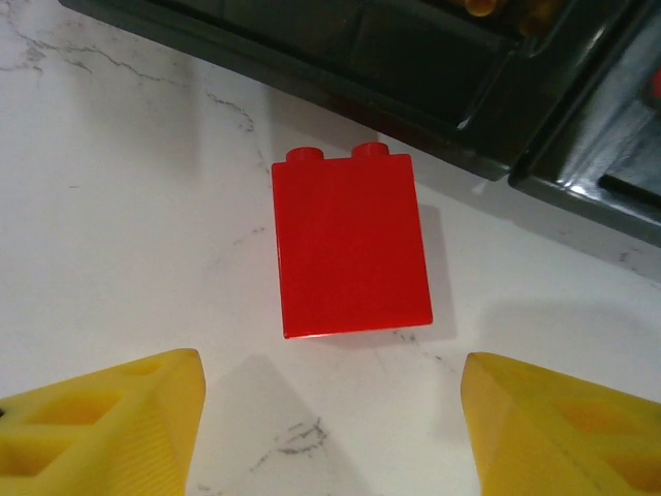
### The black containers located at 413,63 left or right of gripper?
right

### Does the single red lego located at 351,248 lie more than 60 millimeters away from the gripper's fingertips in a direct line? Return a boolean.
false

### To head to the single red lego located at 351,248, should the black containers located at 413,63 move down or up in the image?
down

